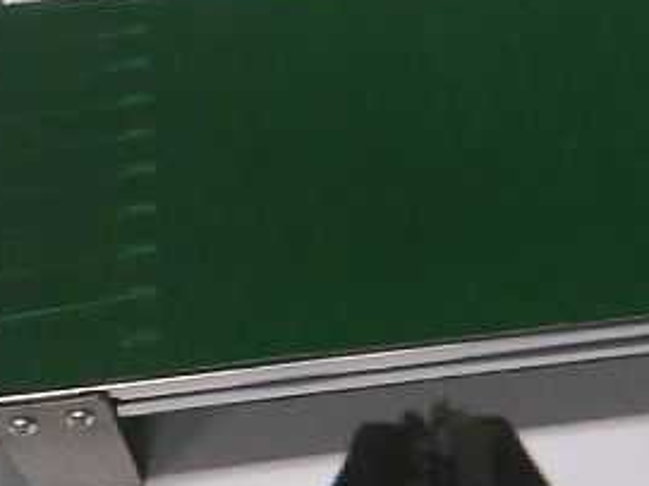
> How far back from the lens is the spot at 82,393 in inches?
13.2 inches.
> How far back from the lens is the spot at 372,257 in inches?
13.9 inches.
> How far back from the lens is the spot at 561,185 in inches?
14.3 inches.
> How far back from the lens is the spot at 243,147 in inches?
14.8 inches.
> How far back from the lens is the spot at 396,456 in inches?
4.3 inches.
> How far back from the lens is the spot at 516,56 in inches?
15.4 inches.
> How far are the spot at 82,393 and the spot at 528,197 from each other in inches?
5.7 inches.
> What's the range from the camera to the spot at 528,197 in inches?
14.2 inches.
